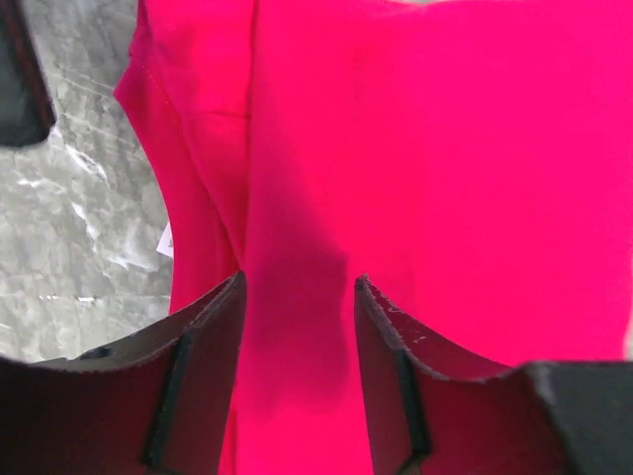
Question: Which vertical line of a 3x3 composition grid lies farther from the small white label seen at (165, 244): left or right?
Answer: Right

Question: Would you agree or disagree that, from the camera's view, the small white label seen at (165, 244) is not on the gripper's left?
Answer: Disagree

